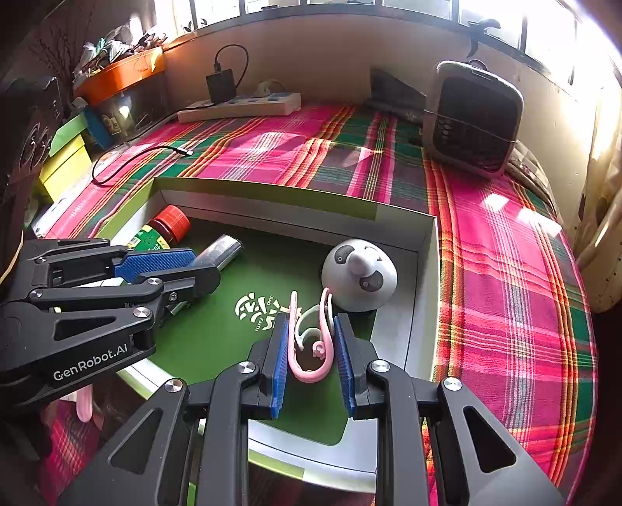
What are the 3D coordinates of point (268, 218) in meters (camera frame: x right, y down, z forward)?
(-0.030, -0.031, 0.173)

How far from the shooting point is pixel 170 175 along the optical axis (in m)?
0.246

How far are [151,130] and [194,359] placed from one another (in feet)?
1.803

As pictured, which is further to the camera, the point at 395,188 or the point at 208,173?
the point at 208,173

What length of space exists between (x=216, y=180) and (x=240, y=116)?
11.14 inches

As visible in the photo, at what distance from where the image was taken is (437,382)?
0.106m

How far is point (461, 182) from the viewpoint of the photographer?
0.726ft

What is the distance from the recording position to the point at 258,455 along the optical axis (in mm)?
72

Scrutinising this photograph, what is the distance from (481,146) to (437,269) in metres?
0.206

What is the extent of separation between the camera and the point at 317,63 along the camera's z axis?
1.118 ft

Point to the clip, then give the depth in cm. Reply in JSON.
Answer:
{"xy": [313, 343], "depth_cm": 11.8}

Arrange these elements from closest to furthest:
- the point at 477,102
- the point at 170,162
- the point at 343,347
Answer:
the point at 343,347 → the point at 477,102 → the point at 170,162

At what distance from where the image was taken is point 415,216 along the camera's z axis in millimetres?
135

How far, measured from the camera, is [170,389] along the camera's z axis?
0.201 feet

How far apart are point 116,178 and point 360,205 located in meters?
0.378

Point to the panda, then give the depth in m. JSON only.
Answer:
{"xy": [360, 274], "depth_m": 0.125}

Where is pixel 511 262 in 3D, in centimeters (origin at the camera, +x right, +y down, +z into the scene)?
(17.5, 0.1, 15.3)

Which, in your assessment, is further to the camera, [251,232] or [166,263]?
[251,232]

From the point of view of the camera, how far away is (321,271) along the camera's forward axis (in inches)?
5.99
